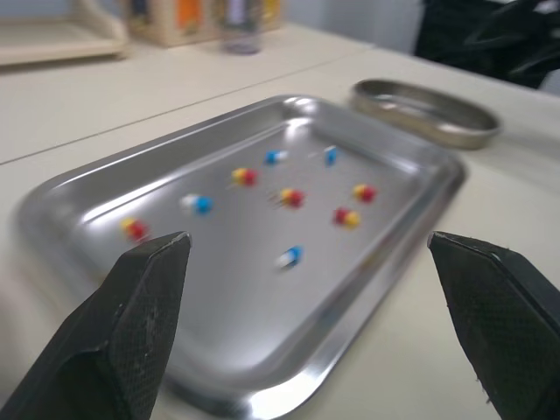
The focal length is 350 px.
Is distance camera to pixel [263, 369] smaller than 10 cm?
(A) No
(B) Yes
A
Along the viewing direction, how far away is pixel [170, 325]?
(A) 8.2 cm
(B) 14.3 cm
A
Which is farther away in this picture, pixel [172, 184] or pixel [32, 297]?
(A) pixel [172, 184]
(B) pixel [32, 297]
A
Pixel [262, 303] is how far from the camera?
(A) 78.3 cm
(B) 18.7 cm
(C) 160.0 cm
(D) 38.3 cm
B
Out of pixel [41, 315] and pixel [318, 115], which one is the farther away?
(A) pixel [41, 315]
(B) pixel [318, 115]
B
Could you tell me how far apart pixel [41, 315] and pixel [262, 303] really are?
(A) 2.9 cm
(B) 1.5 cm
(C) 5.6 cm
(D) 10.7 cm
D
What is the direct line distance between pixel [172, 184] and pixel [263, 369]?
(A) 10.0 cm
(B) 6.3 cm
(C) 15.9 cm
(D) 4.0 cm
C
